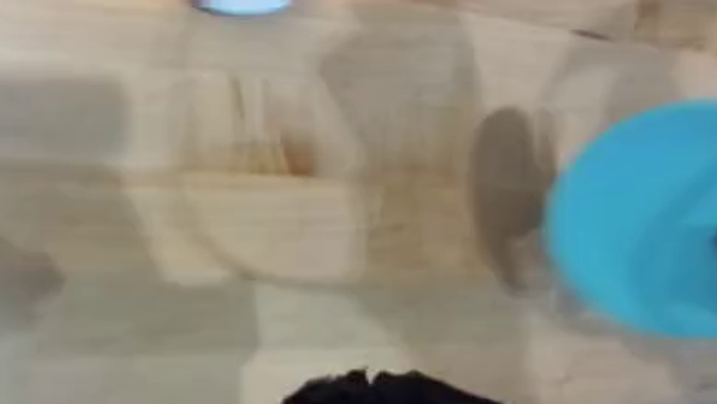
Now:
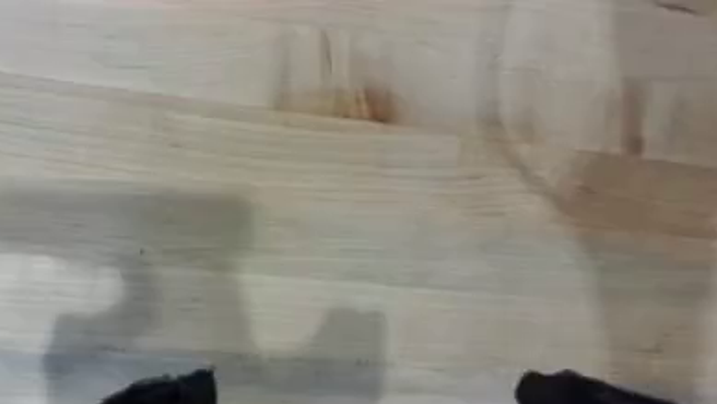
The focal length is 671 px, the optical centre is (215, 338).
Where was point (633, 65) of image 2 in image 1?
[548, 97]
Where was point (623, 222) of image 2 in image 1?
[539, 260]
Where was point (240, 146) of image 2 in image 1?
[145, 216]
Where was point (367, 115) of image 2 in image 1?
[286, 168]
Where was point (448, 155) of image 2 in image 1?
[371, 207]
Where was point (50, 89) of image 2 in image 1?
out of view
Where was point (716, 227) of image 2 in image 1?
hidden
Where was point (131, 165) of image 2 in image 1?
[16, 249]
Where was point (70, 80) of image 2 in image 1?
out of view
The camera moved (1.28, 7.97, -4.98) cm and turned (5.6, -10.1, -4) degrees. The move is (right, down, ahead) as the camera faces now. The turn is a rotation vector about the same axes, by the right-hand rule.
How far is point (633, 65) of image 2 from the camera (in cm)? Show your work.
Match in image 1: (548, 97)
Lens distortion: small
Corrected for the turn = (548, 97) rotated by (-5.6, 10.1, 4) degrees = (714, 176)
Shift in y = 176 - 65 = 111 px
Pixels from centre = 176 - 338 = -162 px
Depth = (focal length · move down - pixels from centre · move ahead) / shift = (671 · 7.97 - (-162) · (-4.98)) / 111 = (5347.87 - 806.76) / 111 = 4541.11 / 111 = 40.9 cm
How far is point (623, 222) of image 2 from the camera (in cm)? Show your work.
Match in image 1: (539, 260)
Lens distortion: small
Corrected for the turn = (539, 260) rotated by (-5.6, 10.1, 4) degrees = (701, 351)
Shift in y = 351 - 222 = 129 px
Pixels from centre = 351 - 338 = 13 px
Depth = (focal length · move down - pixels from centre · move ahead) / shift = (671 · 7.97 - 13 · (-4.98)) / 129 = (5347.87 - (-64.74)) / 129 = 5412.61 / 129 = 42.0 cm
